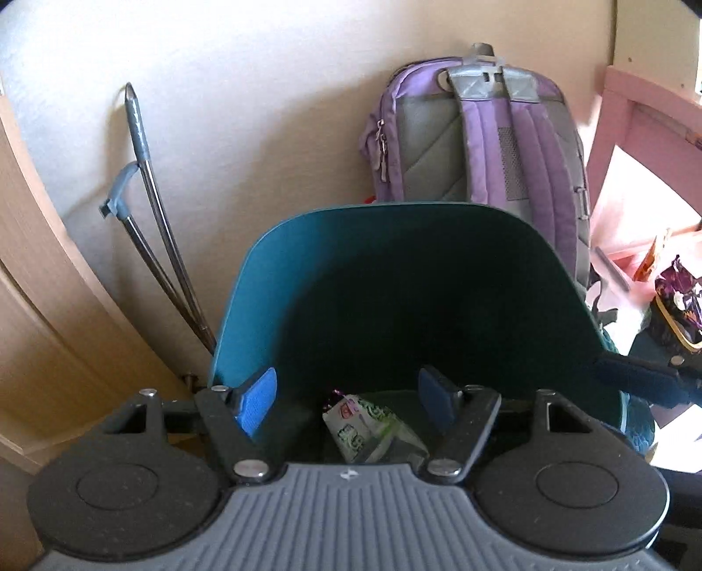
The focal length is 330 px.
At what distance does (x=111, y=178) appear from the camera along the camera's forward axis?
1.275ft

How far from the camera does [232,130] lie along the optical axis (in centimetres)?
39.7

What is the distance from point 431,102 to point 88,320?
2.010 feet

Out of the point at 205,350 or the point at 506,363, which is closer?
the point at 506,363

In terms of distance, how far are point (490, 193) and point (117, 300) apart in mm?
682

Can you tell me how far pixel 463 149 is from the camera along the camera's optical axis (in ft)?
1.158

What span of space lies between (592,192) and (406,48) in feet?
1.520

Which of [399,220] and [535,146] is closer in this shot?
[399,220]

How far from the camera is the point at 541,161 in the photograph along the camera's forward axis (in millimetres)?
349

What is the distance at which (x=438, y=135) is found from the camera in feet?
1.161

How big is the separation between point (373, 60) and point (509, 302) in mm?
351

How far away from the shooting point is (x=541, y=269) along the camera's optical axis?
216mm

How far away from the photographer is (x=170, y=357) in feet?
2.318

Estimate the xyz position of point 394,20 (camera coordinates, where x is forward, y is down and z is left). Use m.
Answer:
(0.320, -0.358, -0.062)

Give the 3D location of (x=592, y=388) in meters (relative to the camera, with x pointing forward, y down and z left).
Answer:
(0.147, 0.057, -0.144)

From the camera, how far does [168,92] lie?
1.087 ft

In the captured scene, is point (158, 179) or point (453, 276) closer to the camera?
point (453, 276)

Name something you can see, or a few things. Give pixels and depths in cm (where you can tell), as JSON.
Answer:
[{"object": "folded metal walking stick", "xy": [148, 219], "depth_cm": 41.3}, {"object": "purple backpack", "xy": [482, 145], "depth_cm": 33.7}, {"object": "teal bin", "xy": [246, 307], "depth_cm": 21.0}, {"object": "purple snack bag", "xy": [679, 307]}]
